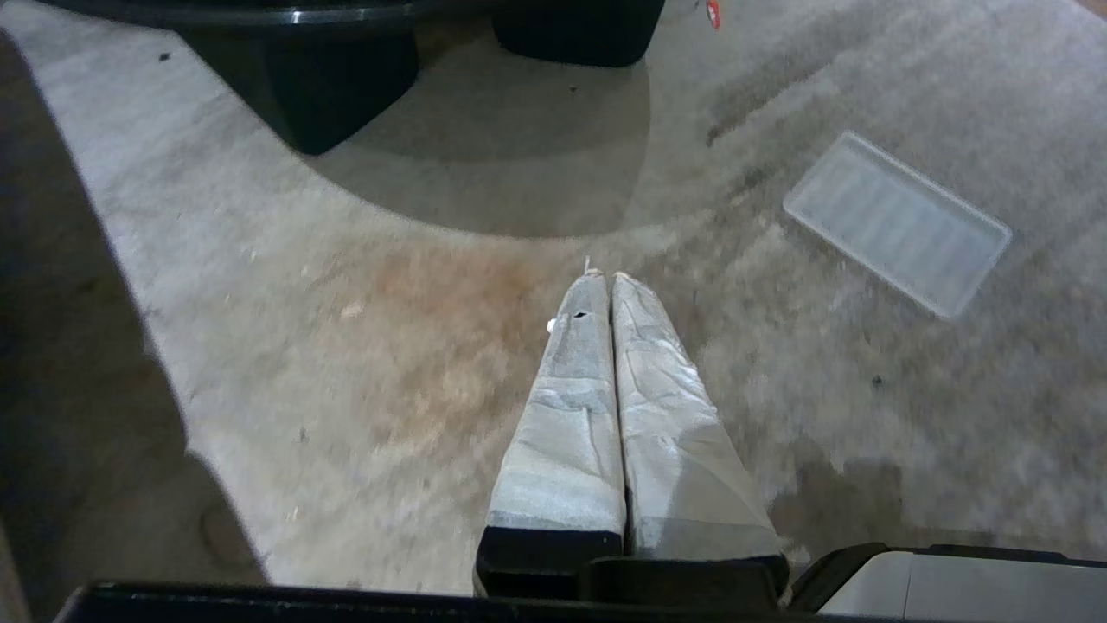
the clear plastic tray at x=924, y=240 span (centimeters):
27
